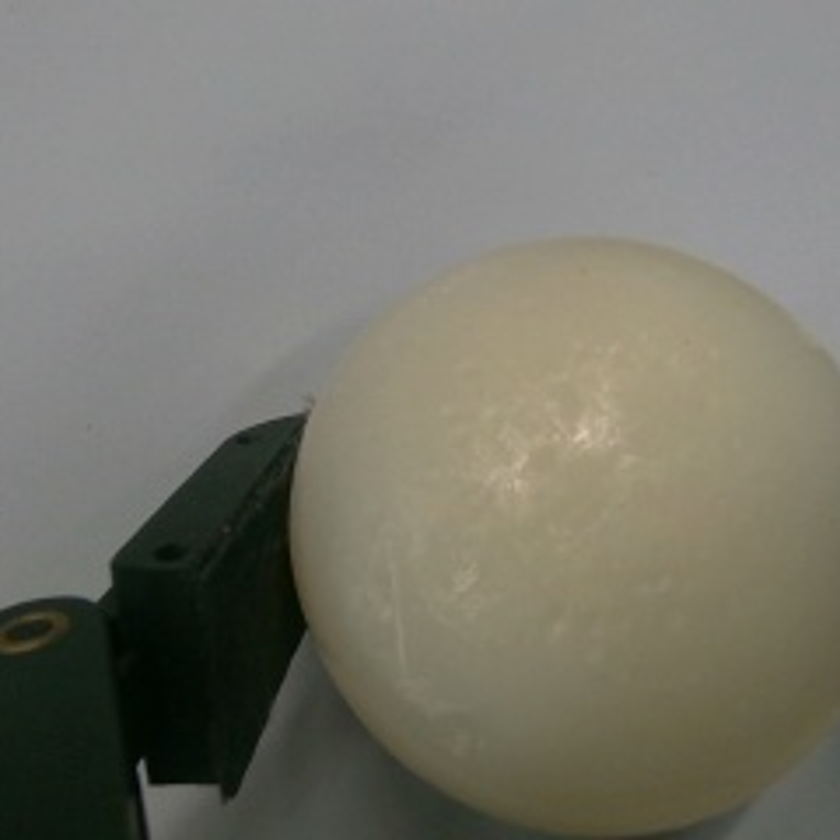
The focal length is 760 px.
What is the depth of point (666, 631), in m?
0.065
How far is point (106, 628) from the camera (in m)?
0.065
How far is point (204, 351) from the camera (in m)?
0.120
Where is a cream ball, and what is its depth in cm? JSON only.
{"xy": [593, 498], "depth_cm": 6.7}
